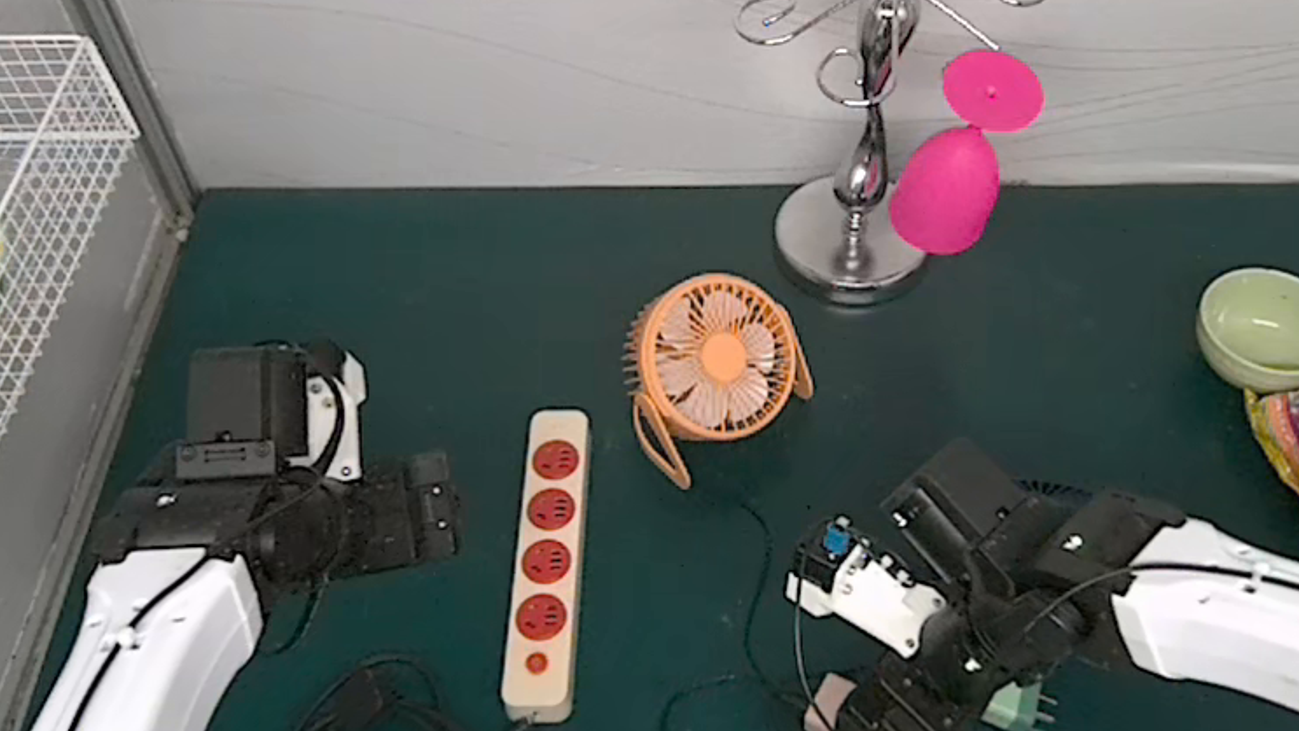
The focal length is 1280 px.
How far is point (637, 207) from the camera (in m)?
1.214
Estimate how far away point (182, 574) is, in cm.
55.9
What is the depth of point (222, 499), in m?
0.602
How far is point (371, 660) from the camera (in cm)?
90.7
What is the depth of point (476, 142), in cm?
122.1
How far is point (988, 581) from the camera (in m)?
0.676
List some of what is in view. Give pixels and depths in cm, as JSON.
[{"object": "chrome cup holder stand", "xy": [843, 240], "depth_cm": 118.9}, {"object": "pink plastic goblet", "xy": [944, 200], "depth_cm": 101.7}]
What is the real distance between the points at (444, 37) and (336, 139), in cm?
18.7
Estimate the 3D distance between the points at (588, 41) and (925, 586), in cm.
57.4
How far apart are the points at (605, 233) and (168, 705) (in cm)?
73.0
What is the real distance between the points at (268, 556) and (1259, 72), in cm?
96.8
